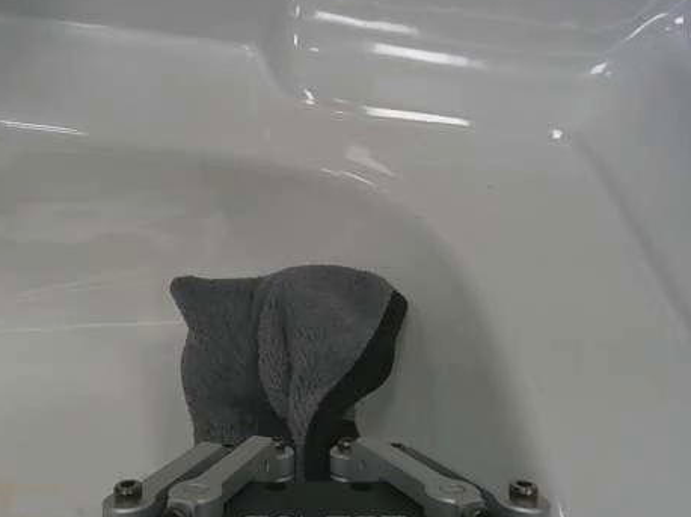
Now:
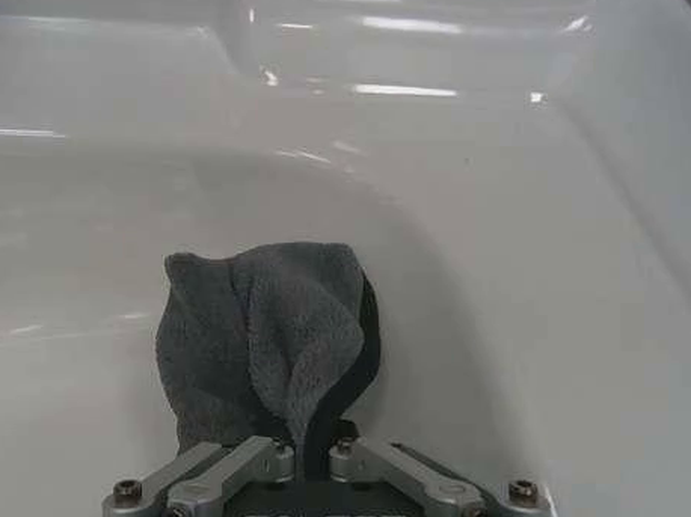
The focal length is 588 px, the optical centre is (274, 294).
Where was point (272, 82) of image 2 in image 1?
[310, 101]
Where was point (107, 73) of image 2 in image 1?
[157, 82]
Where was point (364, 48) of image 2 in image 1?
[398, 78]
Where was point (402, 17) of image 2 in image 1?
[435, 51]
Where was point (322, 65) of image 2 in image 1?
[358, 90]
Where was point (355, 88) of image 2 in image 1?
[391, 113]
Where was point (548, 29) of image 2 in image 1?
[571, 72]
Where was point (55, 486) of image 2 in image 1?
[78, 468]
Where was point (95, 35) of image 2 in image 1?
[147, 46]
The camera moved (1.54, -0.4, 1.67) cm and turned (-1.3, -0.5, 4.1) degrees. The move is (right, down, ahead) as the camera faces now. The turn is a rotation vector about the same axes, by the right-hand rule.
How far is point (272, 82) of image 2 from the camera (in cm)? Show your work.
Match in image 1: (310, 101)
Lens distortion: small
Corrected for the turn = (310, 101) rotated by (1.3, 0.5, -4.1) degrees = (301, 84)
Shift in x = 301 - 272 = 29 px
Pixels from centre = 301 - 274 = 27 px
Depth = (focal length · move right - pixels from centre · move ahead) / shift = (588 · 1.54 - 27 · 1.67) / 29 = (905.52 - 45.09) / 29 = 860.43 / 29 = 29.7 cm
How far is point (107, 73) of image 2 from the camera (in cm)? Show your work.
Match in image 1: (157, 82)
Lens distortion: small
Corrected for the turn = (157, 82) rotated by (1.3, 0.5, -4.1) degrees = (146, 76)
Shift in x = 146 - 107 = 39 px
Pixels from centre = 146 - 274 = -128 px
Depth = (focal length · move right - pixels from centre · move ahead) / shift = (588 · 1.54 - (-128) · 1.67) / 39 = (905.52 - (-213.76)) / 39 = 1119.28 / 39 = 28.7 cm
